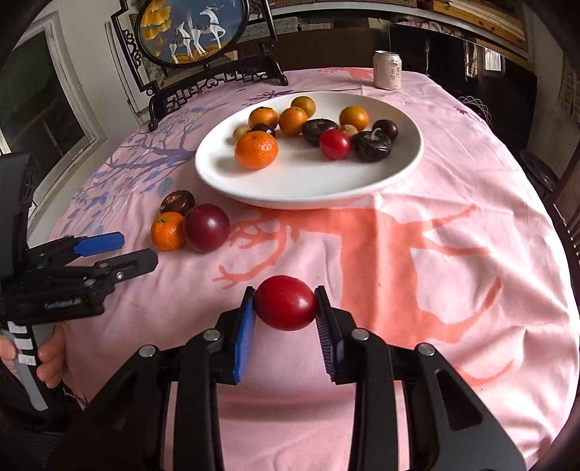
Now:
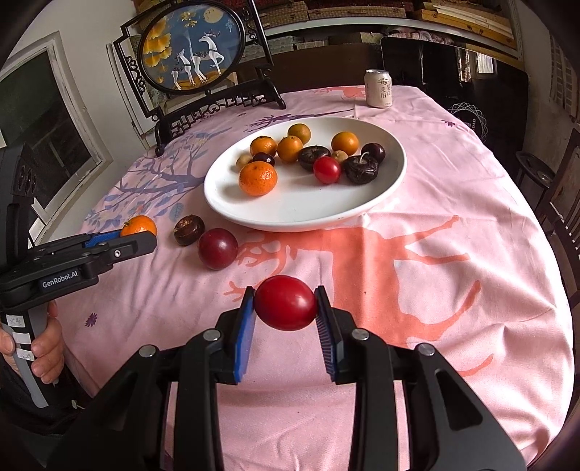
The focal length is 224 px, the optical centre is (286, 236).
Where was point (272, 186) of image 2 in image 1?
[272, 158]
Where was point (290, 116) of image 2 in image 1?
[293, 92]
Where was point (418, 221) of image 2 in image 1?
[435, 207]
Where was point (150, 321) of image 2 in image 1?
[131, 309]
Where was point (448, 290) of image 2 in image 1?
[468, 285]
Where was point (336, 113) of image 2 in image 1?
[343, 91]
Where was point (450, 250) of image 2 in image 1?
[470, 241]
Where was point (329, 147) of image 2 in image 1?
[336, 121]
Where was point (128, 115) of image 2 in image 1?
[124, 92]
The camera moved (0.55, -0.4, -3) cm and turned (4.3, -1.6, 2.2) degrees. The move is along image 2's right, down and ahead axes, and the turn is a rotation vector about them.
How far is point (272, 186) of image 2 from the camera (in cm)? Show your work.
Match in image 1: (272, 158)
Lens distortion: small
With the camera's turn undone = (272, 158) rotated by (-4.3, 1.6, -2.2) degrees = (276, 177)
Parallax in y = 177 − 186 = -9 px, too small to triangulate
Depth ≈ 25.2 cm
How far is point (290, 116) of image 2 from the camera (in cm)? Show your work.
Match in image 1: (293, 92)
Lens distortion: too large to triangulate
Depth ≈ 45.4 cm
